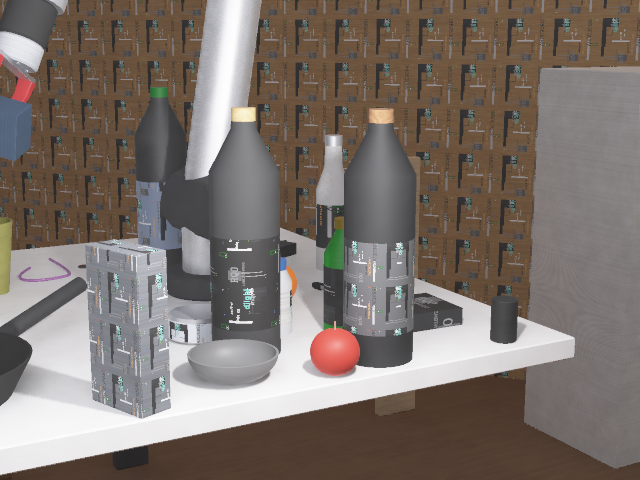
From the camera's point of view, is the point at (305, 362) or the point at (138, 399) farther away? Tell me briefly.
The point at (305, 362) is further away.
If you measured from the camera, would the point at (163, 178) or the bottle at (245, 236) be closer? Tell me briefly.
The bottle at (245, 236), it seems.
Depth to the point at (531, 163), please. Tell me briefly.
About 3.59 m.
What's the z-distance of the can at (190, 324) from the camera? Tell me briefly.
Somewhere near 1.28 m.
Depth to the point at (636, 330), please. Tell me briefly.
About 2.92 m from the camera.
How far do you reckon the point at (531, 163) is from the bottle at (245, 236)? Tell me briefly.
It comes to 2.57 m.
